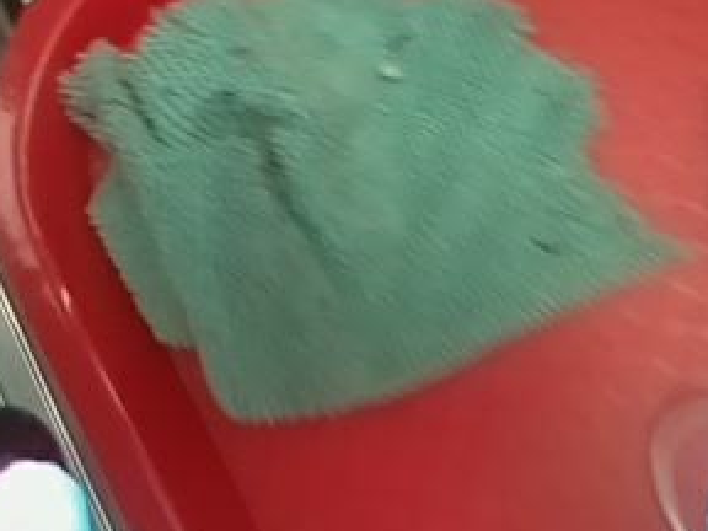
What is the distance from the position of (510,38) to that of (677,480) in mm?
99

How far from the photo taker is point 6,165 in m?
0.170

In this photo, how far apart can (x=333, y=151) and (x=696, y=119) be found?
7.9 cm

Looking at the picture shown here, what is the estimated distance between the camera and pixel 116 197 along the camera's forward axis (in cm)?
17.1

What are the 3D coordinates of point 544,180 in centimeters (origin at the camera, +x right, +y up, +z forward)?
(4.0, 1.8, 17.1)

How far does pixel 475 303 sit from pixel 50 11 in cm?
11.0

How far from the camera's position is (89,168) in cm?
17.6

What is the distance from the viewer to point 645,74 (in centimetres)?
17.2

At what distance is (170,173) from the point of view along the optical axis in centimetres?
15.7

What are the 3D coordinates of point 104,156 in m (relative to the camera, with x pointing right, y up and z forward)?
(-0.054, 0.023, 0.175)

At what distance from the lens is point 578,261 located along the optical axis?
170 millimetres

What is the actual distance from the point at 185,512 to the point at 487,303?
0.074 m

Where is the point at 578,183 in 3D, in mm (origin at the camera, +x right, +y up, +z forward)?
(48, 17, 171)

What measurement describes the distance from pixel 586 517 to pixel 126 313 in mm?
105

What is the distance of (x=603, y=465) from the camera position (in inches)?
6.70

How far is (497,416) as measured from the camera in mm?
173

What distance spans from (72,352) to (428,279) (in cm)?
7.5

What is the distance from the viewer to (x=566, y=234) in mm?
170
